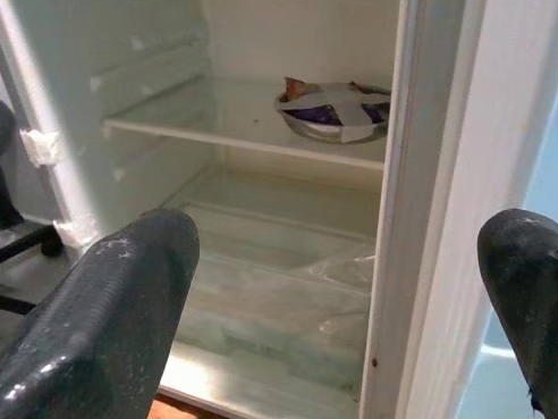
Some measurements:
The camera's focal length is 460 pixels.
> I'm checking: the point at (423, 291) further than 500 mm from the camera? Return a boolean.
False
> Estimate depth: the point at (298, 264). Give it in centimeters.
About 62.2 cm
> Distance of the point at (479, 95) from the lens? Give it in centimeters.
About 23.2 cm
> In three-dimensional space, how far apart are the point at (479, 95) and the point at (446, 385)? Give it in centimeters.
About 21.5 cm
